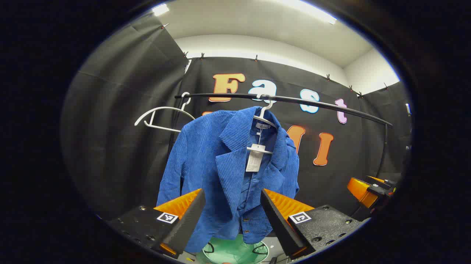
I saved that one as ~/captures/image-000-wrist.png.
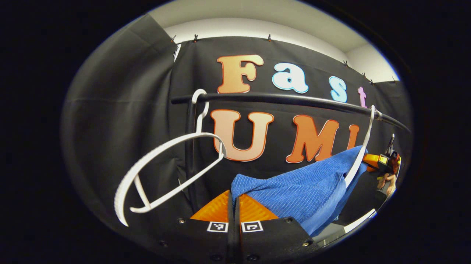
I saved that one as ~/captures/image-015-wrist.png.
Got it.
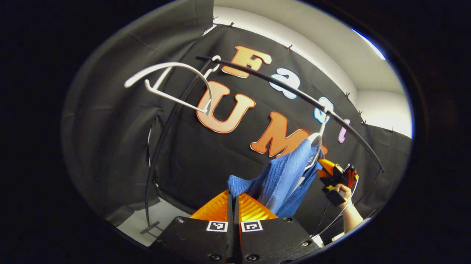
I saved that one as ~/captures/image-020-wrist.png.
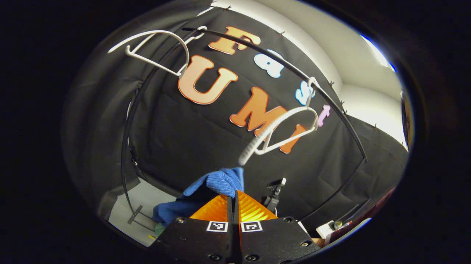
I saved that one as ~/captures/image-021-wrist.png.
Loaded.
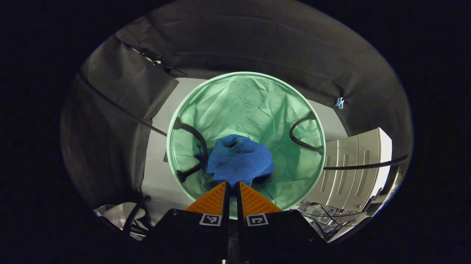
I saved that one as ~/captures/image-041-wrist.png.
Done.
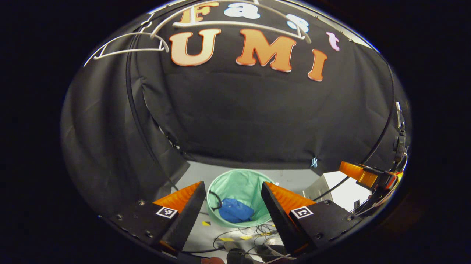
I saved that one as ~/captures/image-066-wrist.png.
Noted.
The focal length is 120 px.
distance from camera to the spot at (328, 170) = 98.5 centimeters.
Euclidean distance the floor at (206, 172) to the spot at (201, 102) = 73.2 centimeters.
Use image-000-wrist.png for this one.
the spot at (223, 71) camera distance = 83.4 centimeters.
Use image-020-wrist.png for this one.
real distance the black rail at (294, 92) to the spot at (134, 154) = 91.3 centimeters.
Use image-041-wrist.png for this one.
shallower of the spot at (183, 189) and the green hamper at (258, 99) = The spot at (183, 189).
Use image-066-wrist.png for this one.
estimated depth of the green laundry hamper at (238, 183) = 71.5 centimeters.
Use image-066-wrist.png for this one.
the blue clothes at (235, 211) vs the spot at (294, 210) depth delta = 59.6 centimeters.
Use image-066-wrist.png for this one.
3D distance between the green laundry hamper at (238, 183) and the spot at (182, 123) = 65.9 centimeters.
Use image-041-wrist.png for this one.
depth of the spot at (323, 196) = 38.7 centimeters.
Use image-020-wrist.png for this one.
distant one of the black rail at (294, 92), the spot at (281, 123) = The spot at (281, 123).
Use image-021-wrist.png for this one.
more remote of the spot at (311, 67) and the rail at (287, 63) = The spot at (311, 67).
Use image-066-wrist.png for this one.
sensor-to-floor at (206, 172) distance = 105.7 centimeters.
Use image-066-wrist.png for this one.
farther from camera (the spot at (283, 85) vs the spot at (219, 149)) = The spot at (219, 149).
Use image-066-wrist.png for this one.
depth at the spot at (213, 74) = 61.6 centimeters.
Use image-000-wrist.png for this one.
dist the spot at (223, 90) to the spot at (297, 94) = 56.7 centimeters.
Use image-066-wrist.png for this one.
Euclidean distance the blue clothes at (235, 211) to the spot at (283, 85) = 103.8 centimeters.
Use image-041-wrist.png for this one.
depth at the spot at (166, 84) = 64.7 centimeters.
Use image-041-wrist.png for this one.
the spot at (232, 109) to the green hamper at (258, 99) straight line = 9.9 centimeters.
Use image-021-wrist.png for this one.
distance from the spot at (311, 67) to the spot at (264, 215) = 130.9 centimeters.
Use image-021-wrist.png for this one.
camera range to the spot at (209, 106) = 68.6 centimeters.
